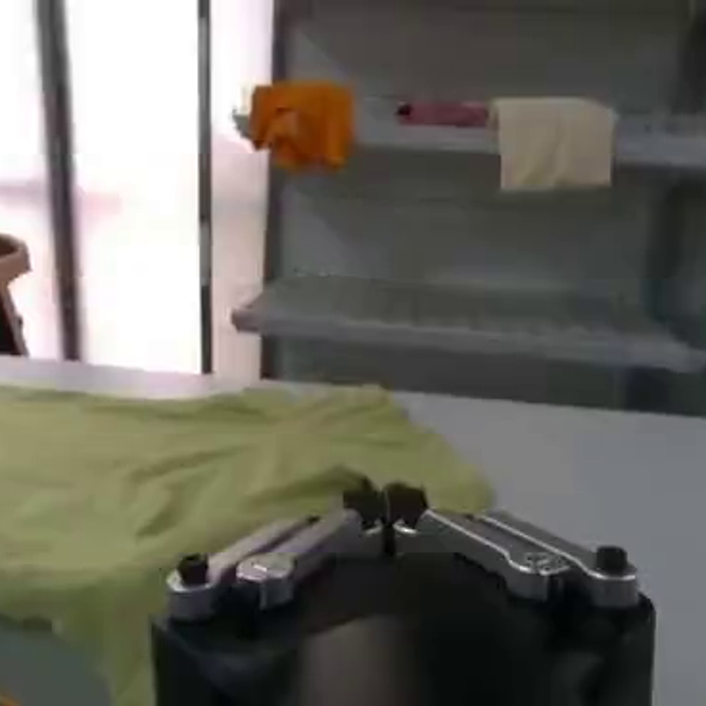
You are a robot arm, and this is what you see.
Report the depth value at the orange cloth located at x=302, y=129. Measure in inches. ~43.4 inches
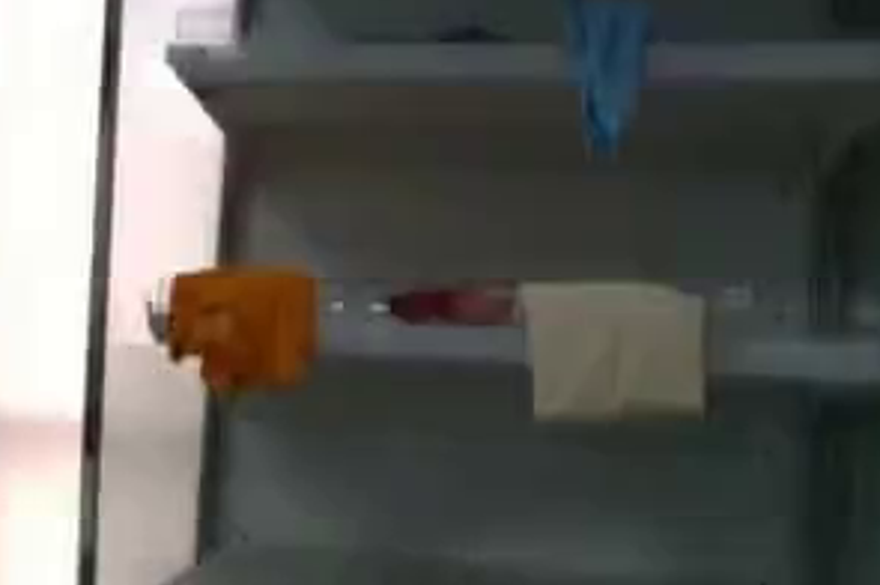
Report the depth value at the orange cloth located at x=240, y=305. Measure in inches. ~47.0 inches
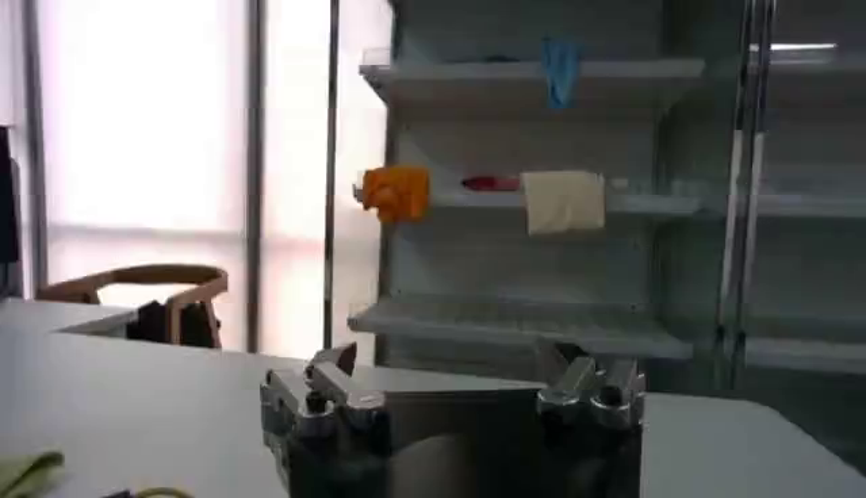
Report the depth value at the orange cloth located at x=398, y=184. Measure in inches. ~46.9 inches
